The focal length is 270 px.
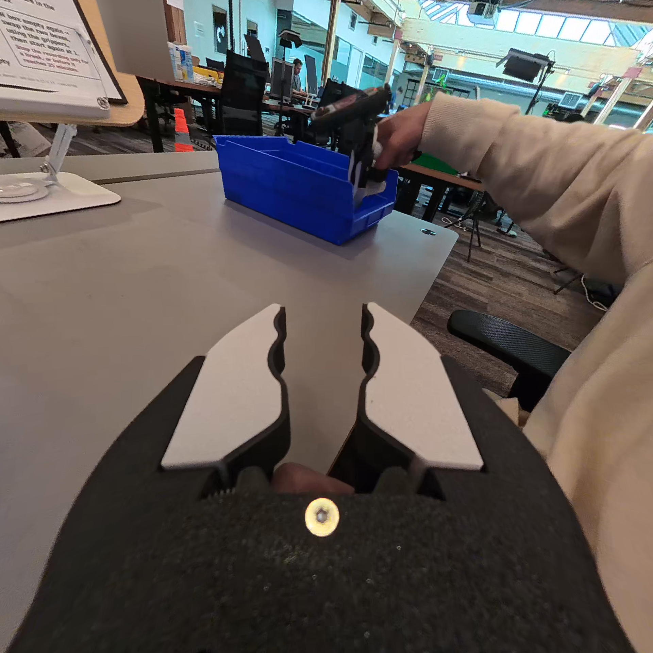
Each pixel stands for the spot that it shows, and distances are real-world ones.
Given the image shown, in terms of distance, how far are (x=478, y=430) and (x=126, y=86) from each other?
578mm

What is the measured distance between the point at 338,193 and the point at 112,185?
16.25 inches

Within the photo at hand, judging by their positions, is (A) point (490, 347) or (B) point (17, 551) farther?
(A) point (490, 347)

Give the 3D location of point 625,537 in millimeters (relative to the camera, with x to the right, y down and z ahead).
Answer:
(190, 134, 174)

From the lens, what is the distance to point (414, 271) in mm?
448

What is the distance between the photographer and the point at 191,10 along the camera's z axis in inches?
190.75

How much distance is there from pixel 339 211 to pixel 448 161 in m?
0.195

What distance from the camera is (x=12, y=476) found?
15.2 cm

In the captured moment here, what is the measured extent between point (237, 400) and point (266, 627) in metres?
0.047

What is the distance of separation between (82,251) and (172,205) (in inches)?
7.55

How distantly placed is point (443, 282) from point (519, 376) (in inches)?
70.41

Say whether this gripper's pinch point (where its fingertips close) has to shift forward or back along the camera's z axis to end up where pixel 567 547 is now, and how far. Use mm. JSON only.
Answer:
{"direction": "back", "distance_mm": 95}

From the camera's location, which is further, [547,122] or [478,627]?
[547,122]

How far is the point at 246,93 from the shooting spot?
253.0 cm

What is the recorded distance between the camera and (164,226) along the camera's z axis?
0.408 m

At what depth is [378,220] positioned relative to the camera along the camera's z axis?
547 mm

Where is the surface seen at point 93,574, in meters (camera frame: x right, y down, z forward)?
(-0.039, 0.041, 0.045)

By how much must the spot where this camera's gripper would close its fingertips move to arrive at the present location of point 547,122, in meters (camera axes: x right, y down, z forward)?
(0.288, -0.256, 0.214)

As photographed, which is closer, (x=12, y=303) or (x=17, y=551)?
(x=17, y=551)

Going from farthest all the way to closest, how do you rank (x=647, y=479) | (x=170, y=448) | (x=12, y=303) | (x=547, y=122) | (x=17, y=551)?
(x=547, y=122) > (x=12, y=303) > (x=647, y=479) > (x=17, y=551) > (x=170, y=448)

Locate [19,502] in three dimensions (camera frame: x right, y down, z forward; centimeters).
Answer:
(-16.2, 9.3, 14.5)

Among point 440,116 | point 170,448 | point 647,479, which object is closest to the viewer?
point 170,448

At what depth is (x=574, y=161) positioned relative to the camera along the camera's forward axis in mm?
339

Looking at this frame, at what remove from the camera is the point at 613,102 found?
470.5 cm

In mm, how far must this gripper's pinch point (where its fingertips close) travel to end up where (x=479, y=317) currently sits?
402

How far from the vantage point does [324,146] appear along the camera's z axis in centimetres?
367.5

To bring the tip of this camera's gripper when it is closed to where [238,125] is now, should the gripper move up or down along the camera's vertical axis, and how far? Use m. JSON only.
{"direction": "up", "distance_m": 1.946}
